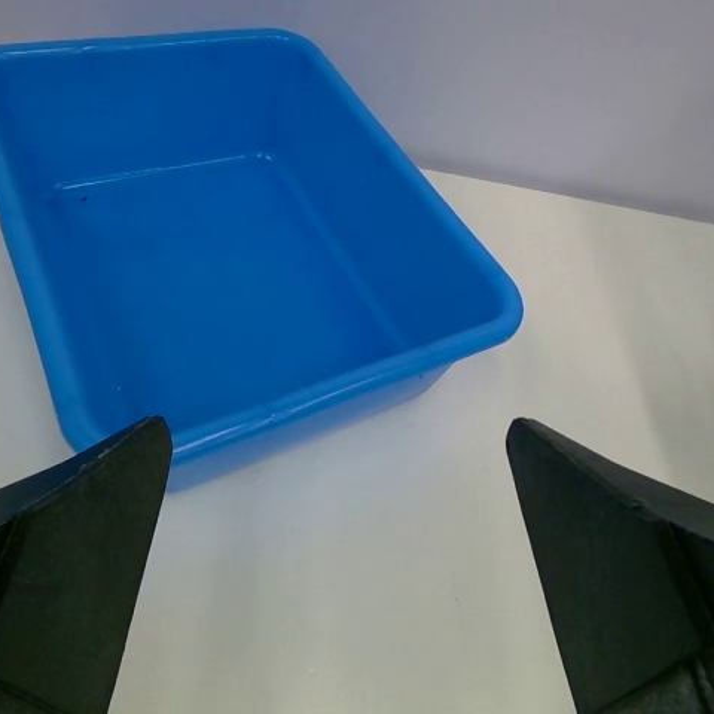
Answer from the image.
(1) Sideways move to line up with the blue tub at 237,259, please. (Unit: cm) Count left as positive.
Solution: 10.6
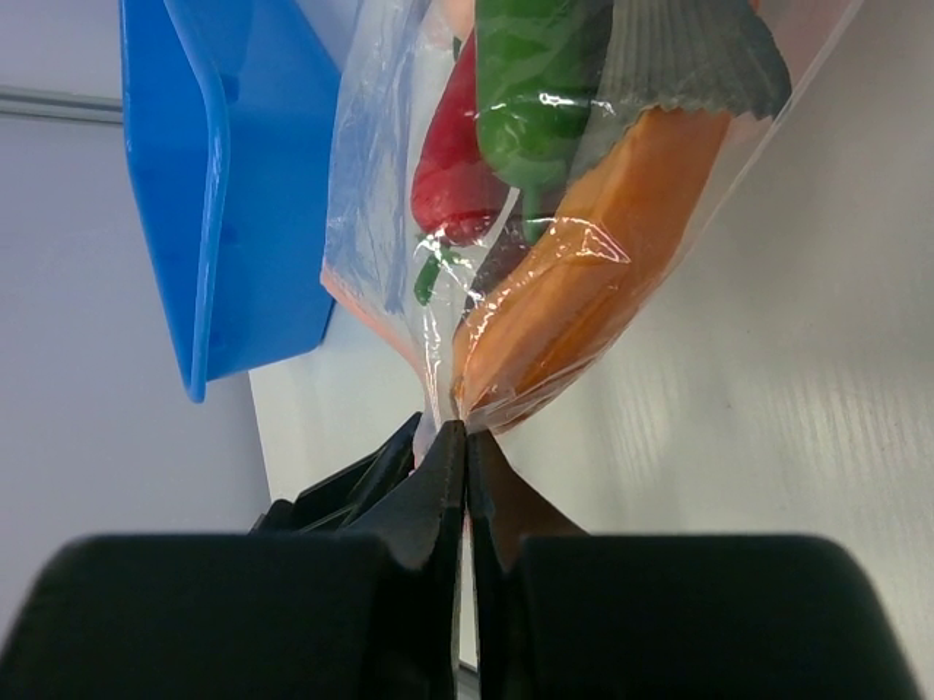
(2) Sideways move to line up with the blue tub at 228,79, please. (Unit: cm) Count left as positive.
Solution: 14.5
